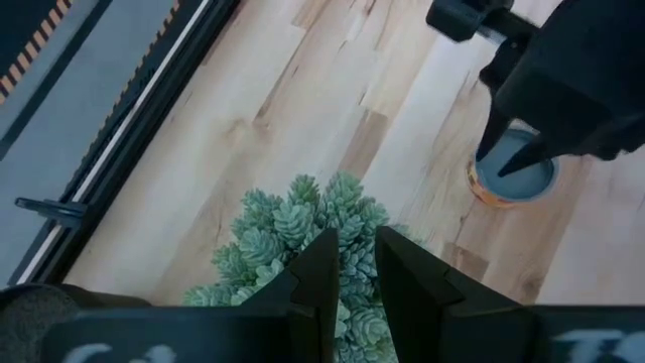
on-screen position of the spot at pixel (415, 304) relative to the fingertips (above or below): below
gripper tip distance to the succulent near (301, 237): 7.4 centimeters
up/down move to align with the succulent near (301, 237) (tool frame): down 3.3 centimeters
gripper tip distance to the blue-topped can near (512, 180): 21.1 centimeters
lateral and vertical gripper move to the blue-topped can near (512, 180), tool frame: right 14.1 centimeters / down 3.2 centimeters
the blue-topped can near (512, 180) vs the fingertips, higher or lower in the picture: higher
